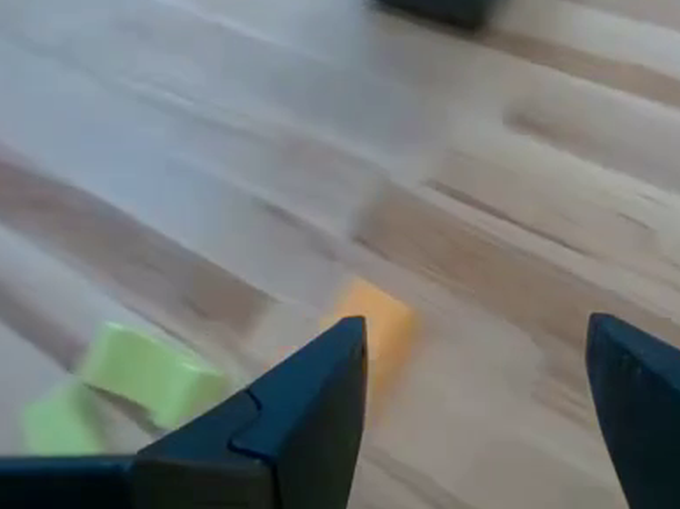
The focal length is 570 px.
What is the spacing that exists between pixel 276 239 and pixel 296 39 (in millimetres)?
134

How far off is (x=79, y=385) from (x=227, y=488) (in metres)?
0.297

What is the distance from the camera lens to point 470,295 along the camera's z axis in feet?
0.885

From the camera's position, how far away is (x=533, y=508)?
23.1 centimetres

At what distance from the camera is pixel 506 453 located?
0.241 metres

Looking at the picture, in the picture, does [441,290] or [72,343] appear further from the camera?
[72,343]

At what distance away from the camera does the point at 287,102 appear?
346mm

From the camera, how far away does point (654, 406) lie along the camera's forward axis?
0.238 ft

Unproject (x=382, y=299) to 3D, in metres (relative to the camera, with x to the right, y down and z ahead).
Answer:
(0.020, 0.020, 0.254)

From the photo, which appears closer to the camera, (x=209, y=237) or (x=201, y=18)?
(x=209, y=237)

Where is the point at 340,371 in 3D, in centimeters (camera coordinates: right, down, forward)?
(0.0, 1.7, 8.6)

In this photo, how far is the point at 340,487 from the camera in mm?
88

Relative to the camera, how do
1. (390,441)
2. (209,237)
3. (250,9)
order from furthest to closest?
(250,9) > (209,237) > (390,441)

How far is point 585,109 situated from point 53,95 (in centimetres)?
34.7

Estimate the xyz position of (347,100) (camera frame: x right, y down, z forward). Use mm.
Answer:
(5, -89, 332)

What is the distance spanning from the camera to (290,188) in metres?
0.325

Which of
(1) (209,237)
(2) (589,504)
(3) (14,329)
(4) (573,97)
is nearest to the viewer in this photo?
(2) (589,504)

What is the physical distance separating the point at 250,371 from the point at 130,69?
22.8cm

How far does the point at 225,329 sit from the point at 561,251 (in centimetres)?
17.6

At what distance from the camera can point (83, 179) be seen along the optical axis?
37.9cm

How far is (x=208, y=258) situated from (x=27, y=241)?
0.413 ft

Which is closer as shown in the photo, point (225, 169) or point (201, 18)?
point (225, 169)

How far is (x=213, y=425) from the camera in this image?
0.069m
